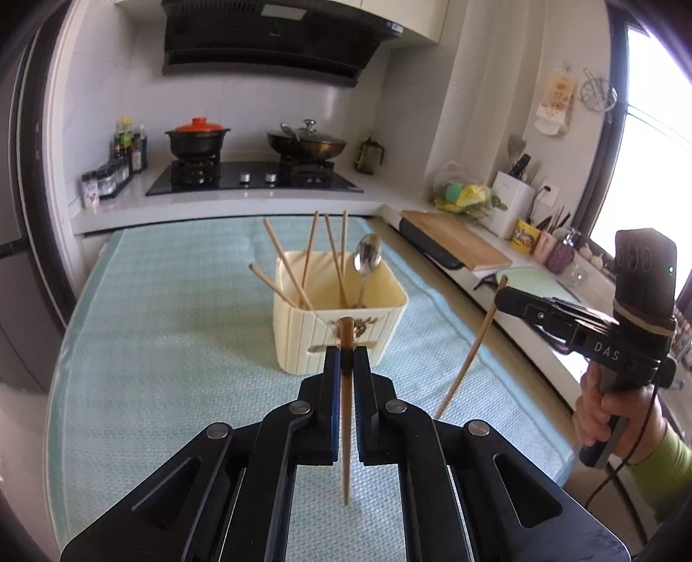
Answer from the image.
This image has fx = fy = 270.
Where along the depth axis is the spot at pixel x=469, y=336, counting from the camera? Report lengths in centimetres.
The camera is 49.5 cm from the spot at pixel x=469, y=336.
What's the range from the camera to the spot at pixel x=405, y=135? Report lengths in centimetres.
I'd estimate 103.1 cm.
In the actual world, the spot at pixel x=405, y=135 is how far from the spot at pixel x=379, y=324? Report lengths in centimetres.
Somewhere around 103.3 cm.
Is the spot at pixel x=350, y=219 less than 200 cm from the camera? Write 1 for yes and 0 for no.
1
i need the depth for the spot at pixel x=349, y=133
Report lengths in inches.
Approximately 48.0 in.
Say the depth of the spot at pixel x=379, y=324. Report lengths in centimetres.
I'd estimate 32.7 cm.
